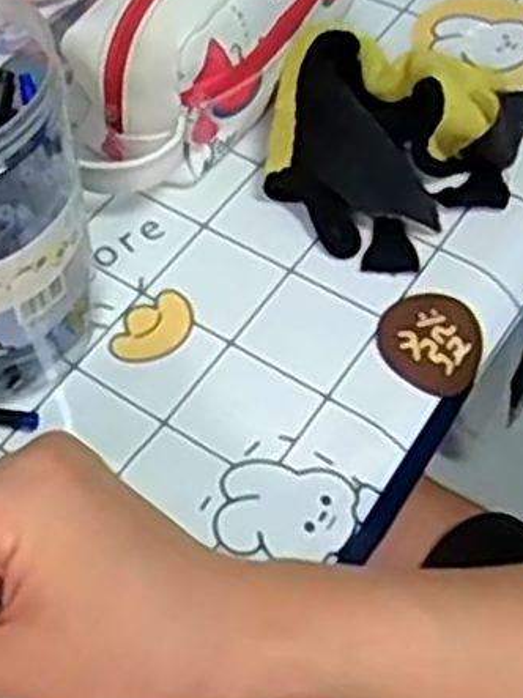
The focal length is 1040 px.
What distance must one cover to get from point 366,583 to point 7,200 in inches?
7.13

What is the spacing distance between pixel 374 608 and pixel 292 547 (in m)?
0.069

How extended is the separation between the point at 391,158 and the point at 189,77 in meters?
0.108

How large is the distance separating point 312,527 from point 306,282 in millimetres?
120

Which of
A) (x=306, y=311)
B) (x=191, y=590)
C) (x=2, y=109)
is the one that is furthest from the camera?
(x=306, y=311)

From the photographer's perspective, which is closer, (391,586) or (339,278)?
(391,586)

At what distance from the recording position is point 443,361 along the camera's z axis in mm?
464

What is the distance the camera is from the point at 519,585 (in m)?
0.367

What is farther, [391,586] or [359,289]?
[359,289]

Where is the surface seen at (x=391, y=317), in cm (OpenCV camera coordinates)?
(5.7, -1.5, 47.2)

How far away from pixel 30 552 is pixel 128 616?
0.116 ft

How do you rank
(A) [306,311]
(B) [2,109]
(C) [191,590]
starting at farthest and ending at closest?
(A) [306,311] → (B) [2,109] → (C) [191,590]

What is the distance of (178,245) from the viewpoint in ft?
1.622

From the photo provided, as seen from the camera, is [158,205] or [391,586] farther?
[158,205]

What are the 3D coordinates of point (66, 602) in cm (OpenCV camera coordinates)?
(-6.0, 7.7, 32.1)

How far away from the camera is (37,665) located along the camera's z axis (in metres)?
0.328

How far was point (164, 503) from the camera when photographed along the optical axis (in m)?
0.418

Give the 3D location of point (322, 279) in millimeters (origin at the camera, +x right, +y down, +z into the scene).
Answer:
(28, -33, 484)

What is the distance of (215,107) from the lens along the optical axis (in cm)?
48.1

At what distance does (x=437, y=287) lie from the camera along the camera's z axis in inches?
19.00

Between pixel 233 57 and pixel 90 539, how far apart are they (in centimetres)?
24.9

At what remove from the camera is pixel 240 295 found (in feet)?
1.563

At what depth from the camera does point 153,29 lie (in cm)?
44.1
